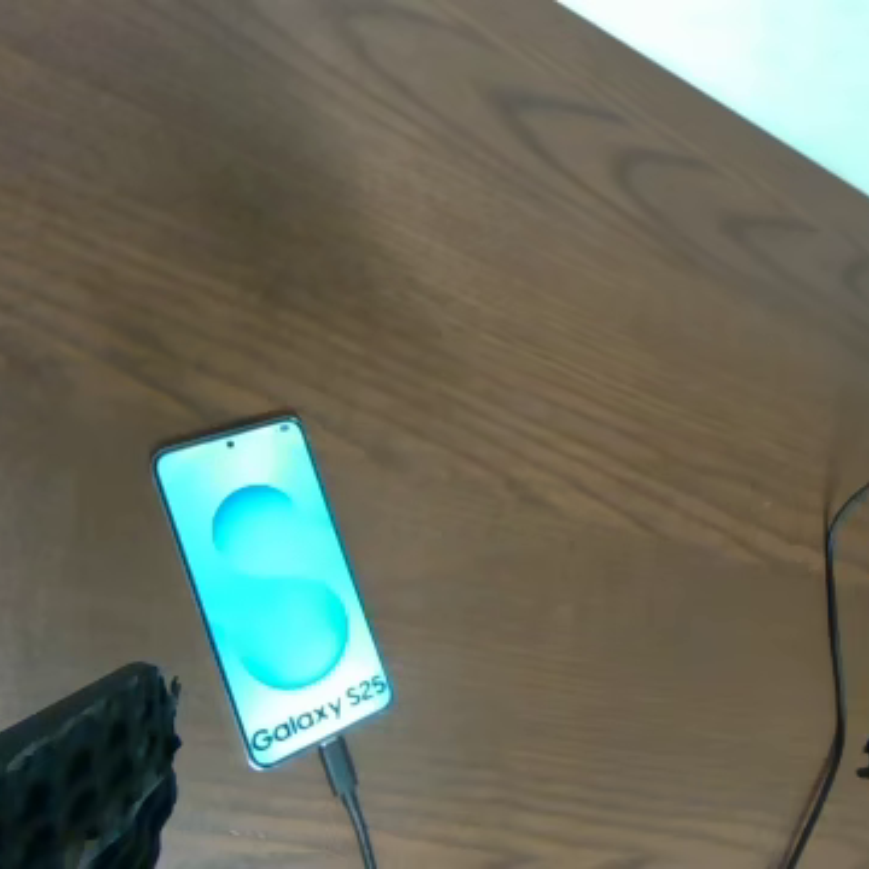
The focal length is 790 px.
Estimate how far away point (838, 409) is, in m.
0.609
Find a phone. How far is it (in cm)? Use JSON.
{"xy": [286, 619], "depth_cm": 35.4}
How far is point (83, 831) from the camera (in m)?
0.080
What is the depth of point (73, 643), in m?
0.315
